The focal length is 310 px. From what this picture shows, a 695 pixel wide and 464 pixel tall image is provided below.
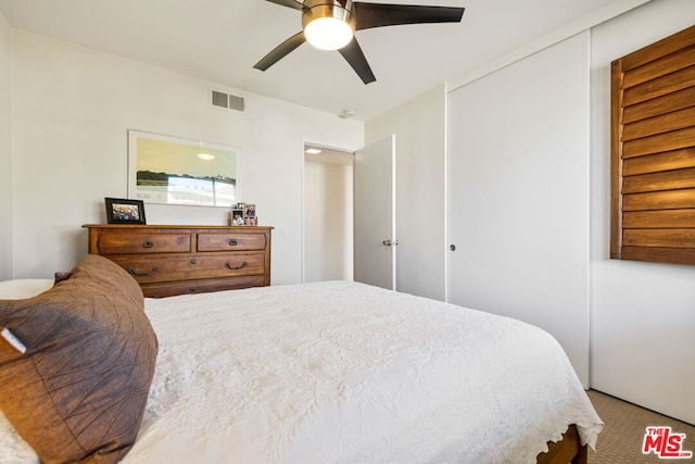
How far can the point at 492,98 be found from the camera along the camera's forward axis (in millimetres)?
2711

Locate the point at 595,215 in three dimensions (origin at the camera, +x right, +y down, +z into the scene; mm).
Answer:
(1728, -113, 2129)

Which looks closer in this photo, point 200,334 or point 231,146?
point 200,334

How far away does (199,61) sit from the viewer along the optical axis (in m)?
2.66

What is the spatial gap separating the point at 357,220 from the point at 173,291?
7.34ft

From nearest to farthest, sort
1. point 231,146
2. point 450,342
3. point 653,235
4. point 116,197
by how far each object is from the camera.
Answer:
point 450,342
point 653,235
point 116,197
point 231,146

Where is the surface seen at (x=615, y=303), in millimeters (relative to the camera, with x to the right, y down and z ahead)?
(1786, 478, 2039)

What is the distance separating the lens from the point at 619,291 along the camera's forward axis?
2.02 meters

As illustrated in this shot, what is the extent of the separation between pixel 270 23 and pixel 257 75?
776mm

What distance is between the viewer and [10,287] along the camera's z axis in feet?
4.18

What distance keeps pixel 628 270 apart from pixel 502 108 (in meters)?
1.55

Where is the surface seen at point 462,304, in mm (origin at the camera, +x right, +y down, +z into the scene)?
(1116, 709, 2979)

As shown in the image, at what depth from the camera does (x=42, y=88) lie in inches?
91.4

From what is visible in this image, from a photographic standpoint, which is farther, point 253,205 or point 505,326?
point 253,205

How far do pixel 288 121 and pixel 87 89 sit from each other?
1754 millimetres

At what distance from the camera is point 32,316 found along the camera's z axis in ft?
1.75

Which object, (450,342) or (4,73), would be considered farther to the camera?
(4,73)

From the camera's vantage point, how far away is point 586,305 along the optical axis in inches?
84.7

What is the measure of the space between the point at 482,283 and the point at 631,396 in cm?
118

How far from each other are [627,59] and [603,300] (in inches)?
62.0

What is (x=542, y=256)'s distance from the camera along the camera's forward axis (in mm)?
2385

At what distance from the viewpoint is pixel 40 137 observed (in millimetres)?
2305

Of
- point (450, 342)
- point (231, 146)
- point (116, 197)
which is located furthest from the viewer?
point (231, 146)
